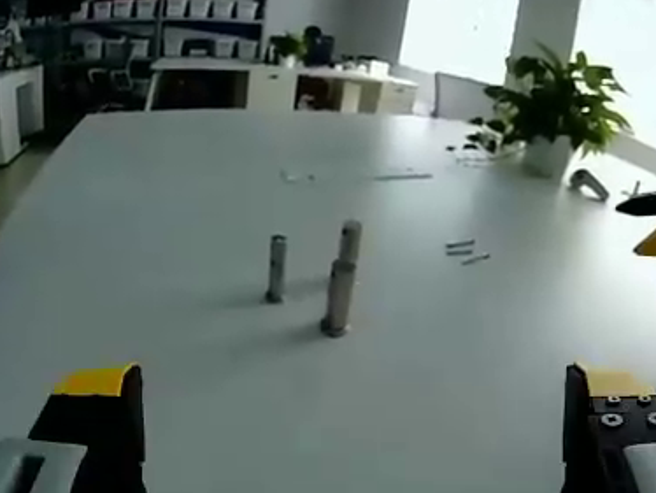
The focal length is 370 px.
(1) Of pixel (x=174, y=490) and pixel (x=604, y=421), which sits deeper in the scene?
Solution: Pixel (x=174, y=490).
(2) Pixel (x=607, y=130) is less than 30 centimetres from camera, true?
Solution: No.
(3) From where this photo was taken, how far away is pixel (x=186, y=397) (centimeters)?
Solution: 22.9 centimetres.
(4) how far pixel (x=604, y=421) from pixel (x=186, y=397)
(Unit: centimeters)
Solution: 23.9 centimetres.
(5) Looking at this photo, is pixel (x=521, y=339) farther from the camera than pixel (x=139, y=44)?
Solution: No.
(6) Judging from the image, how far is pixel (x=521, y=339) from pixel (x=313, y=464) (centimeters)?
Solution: 23.0 centimetres.
